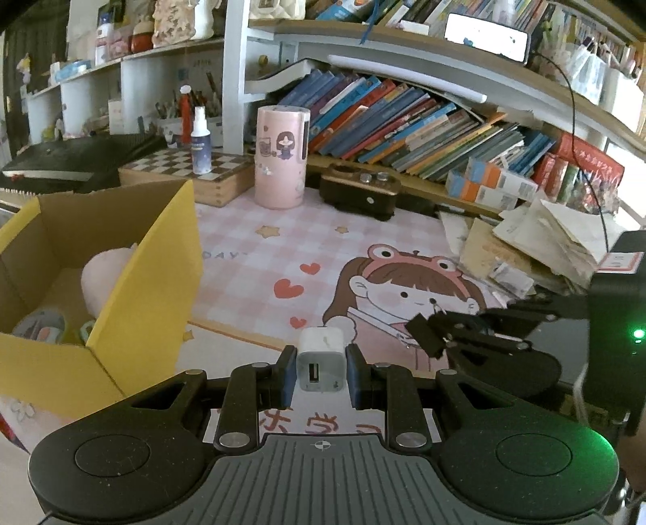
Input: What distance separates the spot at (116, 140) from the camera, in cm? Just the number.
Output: 62.1
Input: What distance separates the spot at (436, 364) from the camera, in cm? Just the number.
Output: 27.9
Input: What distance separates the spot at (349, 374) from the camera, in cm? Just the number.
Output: 11.0
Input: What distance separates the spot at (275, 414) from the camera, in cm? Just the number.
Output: 22.4
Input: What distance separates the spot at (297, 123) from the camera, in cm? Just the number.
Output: 40.3
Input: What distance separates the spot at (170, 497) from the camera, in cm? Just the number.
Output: 3.9
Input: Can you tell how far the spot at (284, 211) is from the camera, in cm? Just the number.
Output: 48.4
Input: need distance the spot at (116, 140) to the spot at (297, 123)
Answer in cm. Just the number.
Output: 59.9
